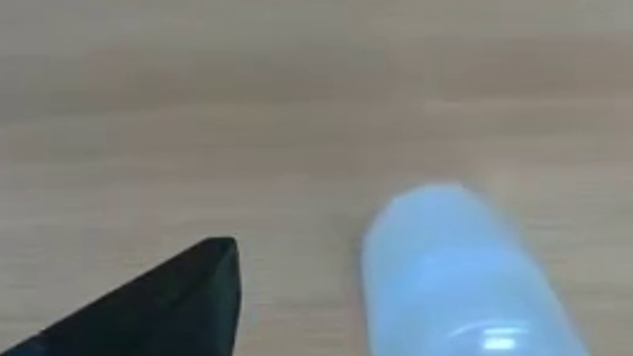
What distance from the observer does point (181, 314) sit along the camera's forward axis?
0.086 metres

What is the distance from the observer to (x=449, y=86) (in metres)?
0.159

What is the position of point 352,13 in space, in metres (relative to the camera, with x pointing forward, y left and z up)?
(0.155, -0.007, 0.034)

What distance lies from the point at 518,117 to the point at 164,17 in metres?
0.076

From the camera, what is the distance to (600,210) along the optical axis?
0.167 meters

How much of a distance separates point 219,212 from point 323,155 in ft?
0.083

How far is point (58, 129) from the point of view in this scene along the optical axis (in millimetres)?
162

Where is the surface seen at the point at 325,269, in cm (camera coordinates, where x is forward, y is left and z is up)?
(17.1, -0.2, -2.0)

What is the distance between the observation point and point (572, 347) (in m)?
0.113

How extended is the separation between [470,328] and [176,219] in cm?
7.8

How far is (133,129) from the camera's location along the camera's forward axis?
16.2 centimetres

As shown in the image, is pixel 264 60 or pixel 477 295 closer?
pixel 477 295

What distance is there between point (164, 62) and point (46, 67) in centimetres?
2.3

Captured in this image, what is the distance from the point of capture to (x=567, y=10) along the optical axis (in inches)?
6.07

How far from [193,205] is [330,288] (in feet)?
0.115

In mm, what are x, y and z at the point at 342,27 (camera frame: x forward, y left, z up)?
(156, -6, 31)

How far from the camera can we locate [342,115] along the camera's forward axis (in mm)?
161

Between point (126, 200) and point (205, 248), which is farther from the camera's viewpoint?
point (126, 200)

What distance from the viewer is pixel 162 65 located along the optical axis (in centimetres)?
15.8

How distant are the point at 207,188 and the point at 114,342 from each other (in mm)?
91
